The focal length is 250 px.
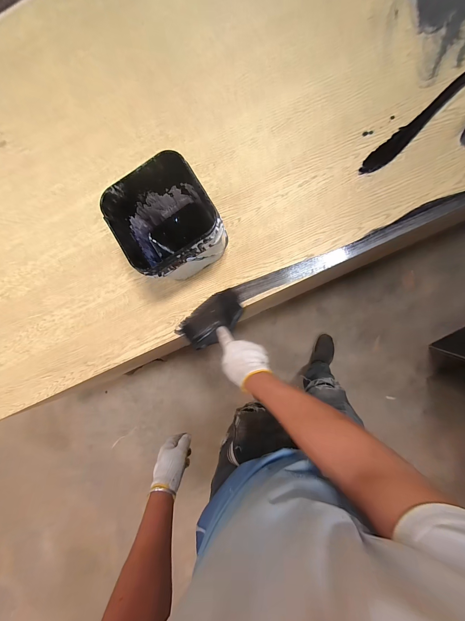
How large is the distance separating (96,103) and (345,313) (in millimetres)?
1286

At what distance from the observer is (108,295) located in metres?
0.714

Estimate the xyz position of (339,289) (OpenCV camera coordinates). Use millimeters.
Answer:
(540, -108, 1241)

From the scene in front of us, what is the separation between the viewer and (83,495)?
1.426 meters

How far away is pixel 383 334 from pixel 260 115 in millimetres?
1085

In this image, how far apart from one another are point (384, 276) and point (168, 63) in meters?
1.192

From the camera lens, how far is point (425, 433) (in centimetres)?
115.3

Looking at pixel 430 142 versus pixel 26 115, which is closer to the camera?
pixel 430 142

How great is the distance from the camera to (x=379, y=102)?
622mm

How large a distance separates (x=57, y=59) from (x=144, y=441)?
5.401 ft

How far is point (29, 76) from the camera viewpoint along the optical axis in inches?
30.57

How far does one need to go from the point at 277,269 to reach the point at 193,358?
80.5 cm

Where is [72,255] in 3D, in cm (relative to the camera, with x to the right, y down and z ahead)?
(-47.5, -16.3, 73.7)

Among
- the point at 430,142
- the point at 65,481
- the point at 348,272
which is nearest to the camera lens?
the point at 430,142

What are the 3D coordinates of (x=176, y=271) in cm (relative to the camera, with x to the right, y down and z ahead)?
(-14.2, -10.0, 63.2)

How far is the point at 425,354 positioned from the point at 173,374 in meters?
1.243

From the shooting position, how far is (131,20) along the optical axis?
749 millimetres

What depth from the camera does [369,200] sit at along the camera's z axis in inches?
24.57

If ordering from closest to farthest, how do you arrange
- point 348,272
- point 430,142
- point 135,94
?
point 430,142
point 135,94
point 348,272

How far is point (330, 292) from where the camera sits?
1244 millimetres

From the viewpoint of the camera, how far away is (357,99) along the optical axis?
0.631m

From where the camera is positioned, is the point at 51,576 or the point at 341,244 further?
the point at 51,576
